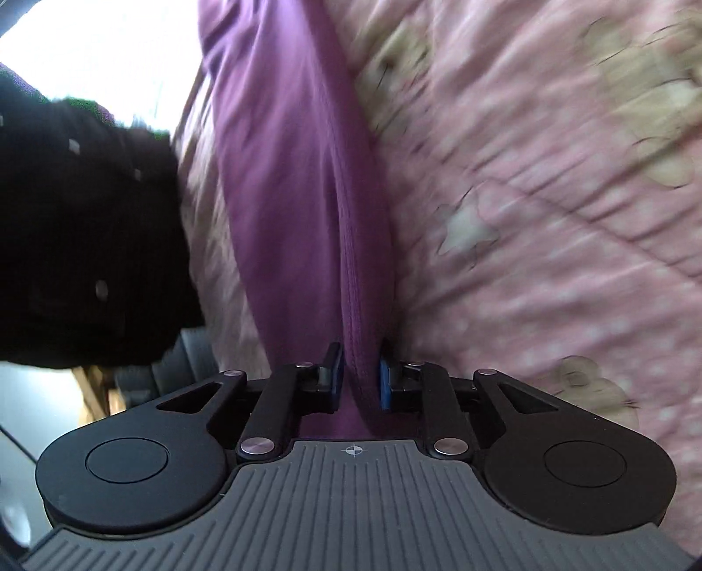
**Question:** Give an estimate of the distance between the spot at pixel 569,170 and the spot at pixel 570,256. [mm] Digits only.
**Answer:** 27

**Question:** Give an estimate of the distance between the spot at pixel 332,279 and the spot at pixel 603,81. [mm] Digits only.
**Answer:** 144

**Question:** Give an estimate of the distance between the spot at pixel 613,399 and the spot at pixel 477,90. [mm] Digits only.
**Answer:** 118

**Question:** Estimate how far from the lens the spot at pixel 603,81 is. [mm] Digits only.
**Answer:** 64

